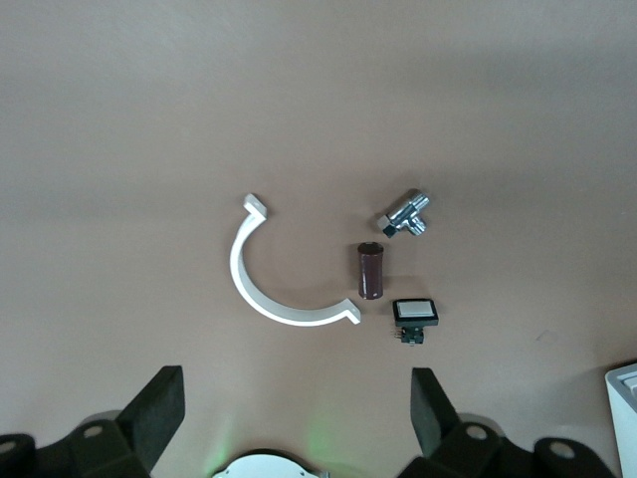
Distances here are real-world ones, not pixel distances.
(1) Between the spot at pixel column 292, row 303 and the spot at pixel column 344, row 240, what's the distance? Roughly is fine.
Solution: 110 millimetres.
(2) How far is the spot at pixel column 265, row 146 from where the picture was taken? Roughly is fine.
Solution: 396 millimetres.
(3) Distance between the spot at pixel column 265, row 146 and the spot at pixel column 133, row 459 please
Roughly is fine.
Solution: 343 millimetres.
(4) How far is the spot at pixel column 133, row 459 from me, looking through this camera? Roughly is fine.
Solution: 86 millimetres.
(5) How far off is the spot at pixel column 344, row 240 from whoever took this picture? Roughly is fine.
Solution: 443 millimetres.
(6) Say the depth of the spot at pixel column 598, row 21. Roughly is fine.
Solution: 336 millimetres.
